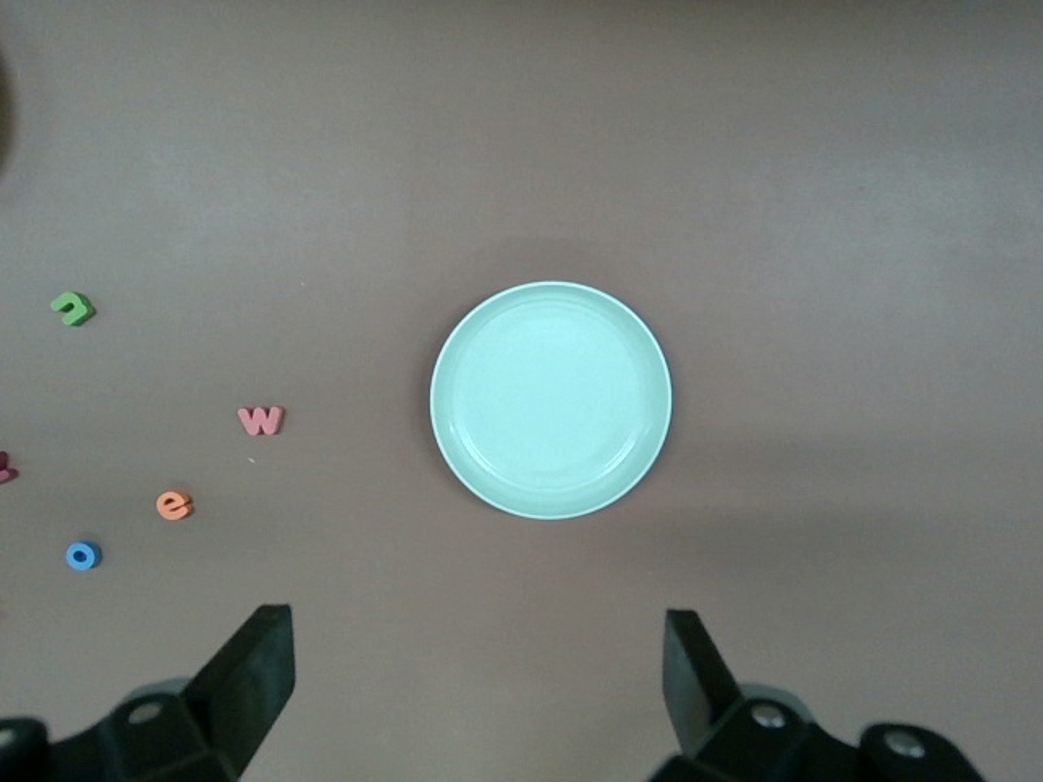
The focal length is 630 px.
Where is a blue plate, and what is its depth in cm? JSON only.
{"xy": [551, 378], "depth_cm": 53.7}
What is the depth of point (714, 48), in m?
0.50
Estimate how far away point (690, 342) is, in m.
0.54
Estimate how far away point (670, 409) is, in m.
0.52
